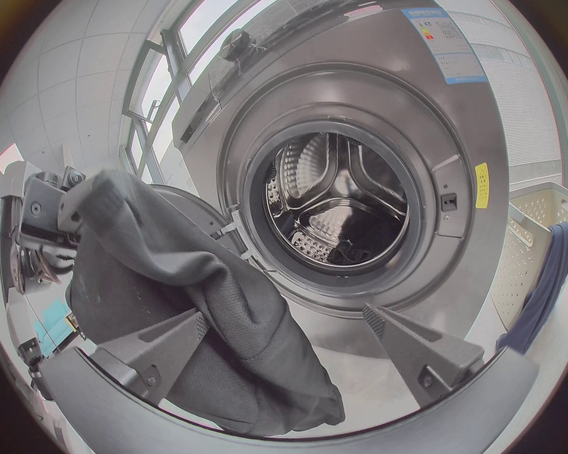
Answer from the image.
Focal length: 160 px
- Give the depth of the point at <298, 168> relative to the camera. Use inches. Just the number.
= 21.0
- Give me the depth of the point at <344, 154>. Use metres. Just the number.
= 0.418
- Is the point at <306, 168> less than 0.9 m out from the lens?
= Yes.
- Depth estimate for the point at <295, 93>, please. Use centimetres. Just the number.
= 17.1
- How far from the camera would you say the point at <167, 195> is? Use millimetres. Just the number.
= 270
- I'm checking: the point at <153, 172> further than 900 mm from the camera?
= Yes.
